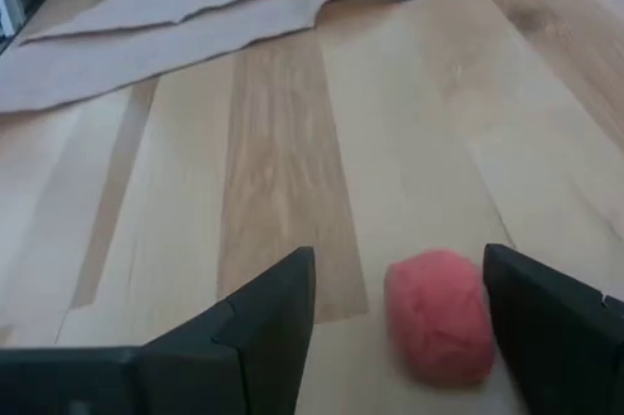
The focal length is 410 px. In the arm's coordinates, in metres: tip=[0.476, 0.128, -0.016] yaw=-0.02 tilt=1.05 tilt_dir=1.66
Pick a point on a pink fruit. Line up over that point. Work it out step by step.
Pink fruit: pixel (440, 314)
Spot straight below the gripper: (401, 258)
Error right in the image ≈ 0.008 m
Error up in the image ≈ -0.017 m
Image right, in the arm's axes = (cos(yaw), sin(yaw)) = (cos(-0.02), sin(-0.02)) = (1.000, -0.020)
Image up, in the arm's axes = (-sin(yaw), cos(yaw)) = (0.020, 1.000)
Move = error right × image right + error up × image up = 0.008 × (1.000, -0.020) + (-0.017) × (0.020, 1.000) = (0.008, -0.017) m
Target = tip + move = (0.476, 0.128) + (0.008, -0.017) = (0.484, 0.111) m
Length of the move = √(0.008² + (-0.017)²) = 0.019 m
Lined up before moving (within 0.02 m)? 0.019 < 0.02, so yes
